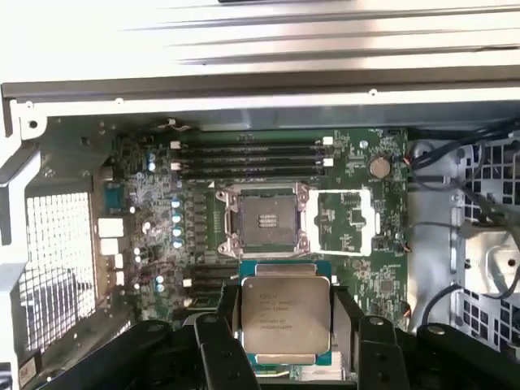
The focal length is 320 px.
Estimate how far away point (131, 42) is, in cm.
17.3
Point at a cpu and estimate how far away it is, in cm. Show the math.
Location: (284, 315)
Endpoints: (285, 364), (286, 263)
Size in the image = sqrt((286 - 285)^2 + (364 - 263)^2) = 101 px
Real size ≈ 4.9 cm
Depth = focal length * real size / size in the image = 320 * 4.9 / 101 = 15.5 cm
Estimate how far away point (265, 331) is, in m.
0.155
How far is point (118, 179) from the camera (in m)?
0.320
